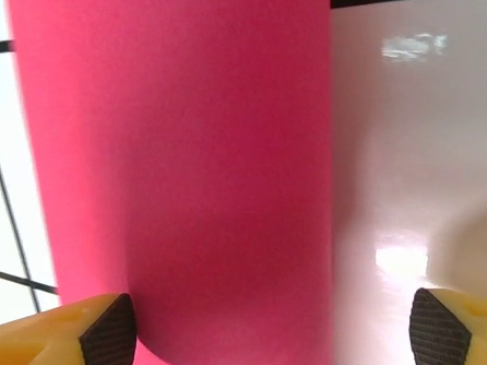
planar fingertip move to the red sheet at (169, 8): Left: 2 centimetres, up: 6 centimetres
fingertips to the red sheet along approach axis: 2 centimetres
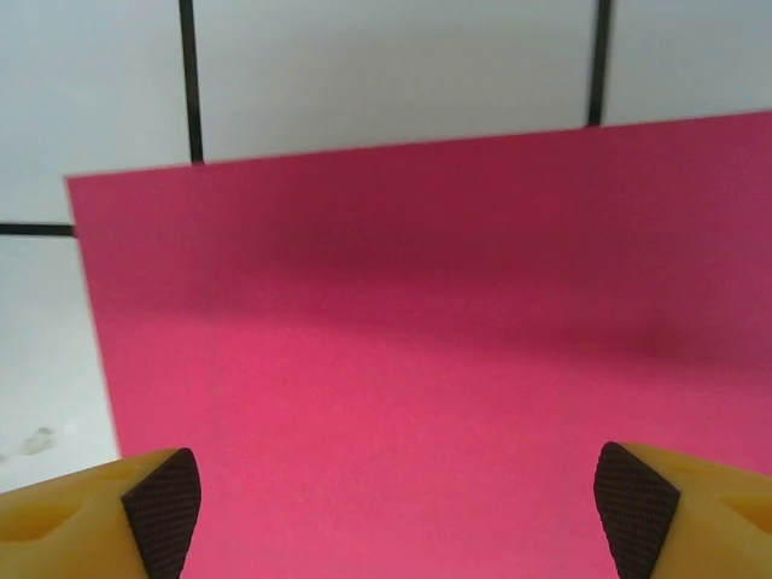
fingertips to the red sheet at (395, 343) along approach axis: 4 centimetres
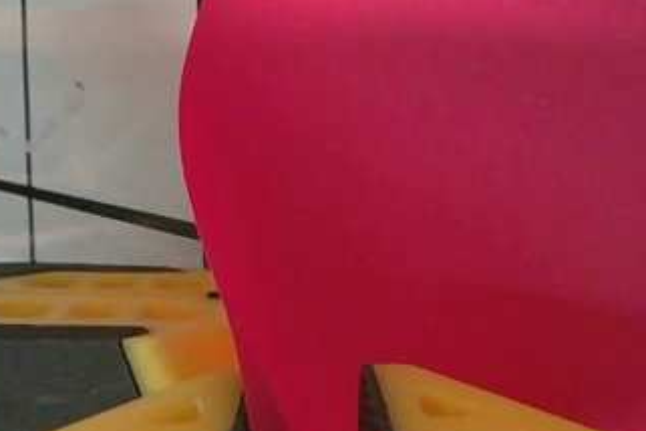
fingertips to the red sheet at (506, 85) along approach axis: 4 centimetres
